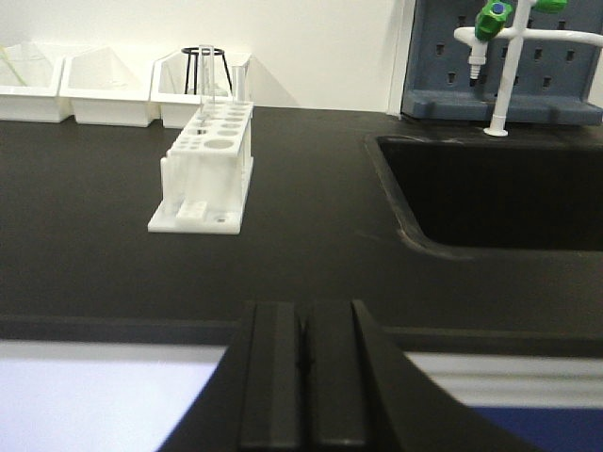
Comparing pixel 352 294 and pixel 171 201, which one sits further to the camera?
pixel 171 201

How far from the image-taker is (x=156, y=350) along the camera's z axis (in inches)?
15.51

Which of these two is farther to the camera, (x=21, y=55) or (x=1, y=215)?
(x=21, y=55)

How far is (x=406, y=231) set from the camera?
1.772ft

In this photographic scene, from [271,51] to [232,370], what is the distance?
3.284ft

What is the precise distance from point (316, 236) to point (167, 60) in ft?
1.804

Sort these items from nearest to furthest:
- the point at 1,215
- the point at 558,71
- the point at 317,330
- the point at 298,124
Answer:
1. the point at 317,330
2. the point at 1,215
3. the point at 298,124
4. the point at 558,71

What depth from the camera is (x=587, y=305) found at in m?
0.430

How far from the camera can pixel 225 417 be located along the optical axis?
0.077 m

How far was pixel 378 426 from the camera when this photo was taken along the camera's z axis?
0.254 ft

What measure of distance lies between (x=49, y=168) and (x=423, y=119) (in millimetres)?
690

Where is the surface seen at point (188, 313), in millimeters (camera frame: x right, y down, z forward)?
(-95, 86, 395)

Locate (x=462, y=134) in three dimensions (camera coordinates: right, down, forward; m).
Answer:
(0.314, -0.151, 0.919)

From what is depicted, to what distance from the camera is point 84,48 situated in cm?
100.1

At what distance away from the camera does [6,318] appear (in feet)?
1.244

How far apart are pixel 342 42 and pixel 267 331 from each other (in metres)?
0.990

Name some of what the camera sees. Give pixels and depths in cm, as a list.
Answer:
- sunken black sink [490,193]: 92.0 cm
- tap [491,22]: 66.7 cm
- tubes [237,79]: 83.9 cm

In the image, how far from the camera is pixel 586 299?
0.438m
